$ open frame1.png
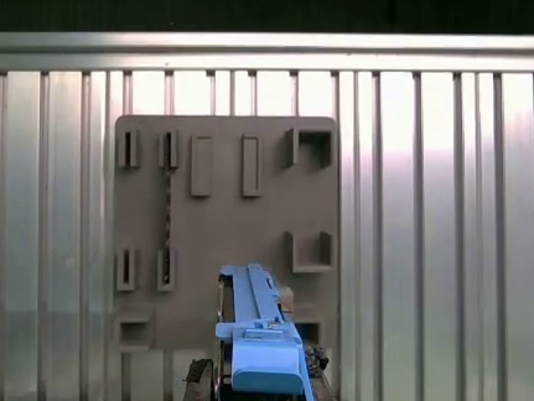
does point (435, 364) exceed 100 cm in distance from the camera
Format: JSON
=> {"result": false}
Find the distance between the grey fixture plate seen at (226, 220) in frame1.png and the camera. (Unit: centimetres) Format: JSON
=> {"result_cm": 45.4}
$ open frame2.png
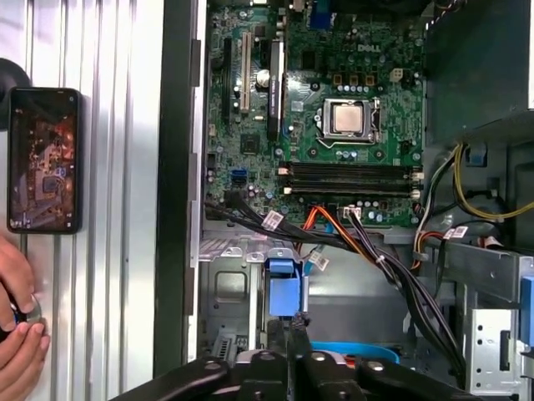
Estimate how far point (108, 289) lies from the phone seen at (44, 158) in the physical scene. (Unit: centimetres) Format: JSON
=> {"result_cm": 16.7}
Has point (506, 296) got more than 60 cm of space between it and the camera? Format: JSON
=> {"result": false}
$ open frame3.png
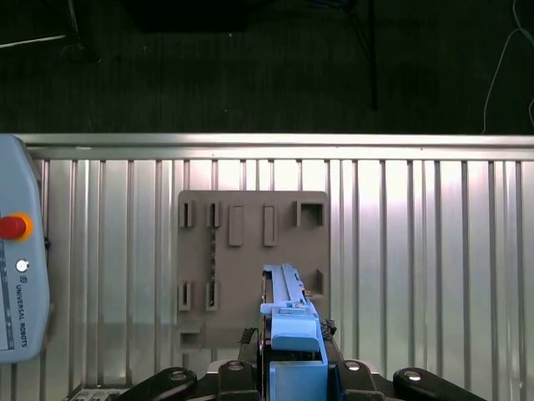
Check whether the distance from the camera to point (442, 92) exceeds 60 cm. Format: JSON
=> {"result": true}
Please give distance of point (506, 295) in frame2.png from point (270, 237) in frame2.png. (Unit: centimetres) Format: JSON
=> {"result_cm": 19.2}
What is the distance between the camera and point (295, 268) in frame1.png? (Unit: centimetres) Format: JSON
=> {"result_cm": 42.4}
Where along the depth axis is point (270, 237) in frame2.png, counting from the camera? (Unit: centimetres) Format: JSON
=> {"result_cm": 31.5}
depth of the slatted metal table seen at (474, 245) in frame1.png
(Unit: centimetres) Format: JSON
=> {"result_cm": 48.8}
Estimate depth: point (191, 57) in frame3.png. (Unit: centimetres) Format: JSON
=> {"result_cm": 128.9}
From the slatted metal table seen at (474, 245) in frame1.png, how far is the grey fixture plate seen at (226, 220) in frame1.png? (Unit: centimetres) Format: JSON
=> {"result_cm": 23.9}
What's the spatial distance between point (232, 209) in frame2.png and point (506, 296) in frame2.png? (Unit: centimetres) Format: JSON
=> {"result_cm": 24.6}
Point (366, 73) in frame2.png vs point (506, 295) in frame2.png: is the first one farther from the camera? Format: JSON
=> {"result": true}
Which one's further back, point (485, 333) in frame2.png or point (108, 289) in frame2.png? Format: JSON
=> {"result": "point (108, 289) in frame2.png"}
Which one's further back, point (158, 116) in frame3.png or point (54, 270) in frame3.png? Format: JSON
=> {"result": "point (158, 116) in frame3.png"}
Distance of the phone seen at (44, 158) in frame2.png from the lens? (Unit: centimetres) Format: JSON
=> {"result_cm": 37.0}
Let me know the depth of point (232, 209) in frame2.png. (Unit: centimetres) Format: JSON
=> {"result_cm": 34.7}
